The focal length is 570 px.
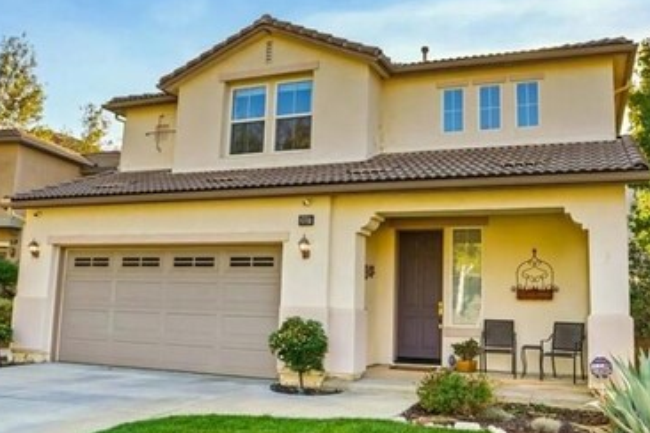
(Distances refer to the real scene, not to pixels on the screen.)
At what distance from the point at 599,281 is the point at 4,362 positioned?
11443mm

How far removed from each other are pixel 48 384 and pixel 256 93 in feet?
22.5

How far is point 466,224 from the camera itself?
11006 millimetres

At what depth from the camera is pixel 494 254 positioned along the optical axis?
10.7 m

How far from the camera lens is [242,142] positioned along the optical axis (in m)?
12.6

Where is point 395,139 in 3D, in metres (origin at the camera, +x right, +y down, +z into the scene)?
(1.50, -1.62, 11.99)

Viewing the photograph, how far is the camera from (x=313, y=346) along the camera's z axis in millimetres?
9375

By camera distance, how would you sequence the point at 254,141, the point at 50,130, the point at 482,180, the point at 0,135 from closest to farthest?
1. the point at 482,180
2. the point at 254,141
3. the point at 0,135
4. the point at 50,130

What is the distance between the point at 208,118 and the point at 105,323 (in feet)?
15.8

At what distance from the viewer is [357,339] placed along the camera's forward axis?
391 inches

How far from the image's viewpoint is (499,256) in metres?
10.7

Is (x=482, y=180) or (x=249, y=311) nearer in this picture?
(x=482, y=180)

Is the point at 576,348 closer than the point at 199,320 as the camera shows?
Yes

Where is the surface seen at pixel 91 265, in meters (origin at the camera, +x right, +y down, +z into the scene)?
(-4.85, 1.02, 12.50)

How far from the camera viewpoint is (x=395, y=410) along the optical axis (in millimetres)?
7599

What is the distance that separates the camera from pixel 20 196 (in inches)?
514

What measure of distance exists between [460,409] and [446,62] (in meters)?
7.11

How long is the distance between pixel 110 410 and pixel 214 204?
4.41 meters

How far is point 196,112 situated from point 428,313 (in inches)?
264

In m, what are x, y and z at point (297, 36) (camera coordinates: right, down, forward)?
(-0.54, -3.77, 12.12)

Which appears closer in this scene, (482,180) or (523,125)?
(482,180)

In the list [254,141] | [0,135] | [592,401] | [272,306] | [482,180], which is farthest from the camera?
[0,135]

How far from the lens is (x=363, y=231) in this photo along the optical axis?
1013 centimetres
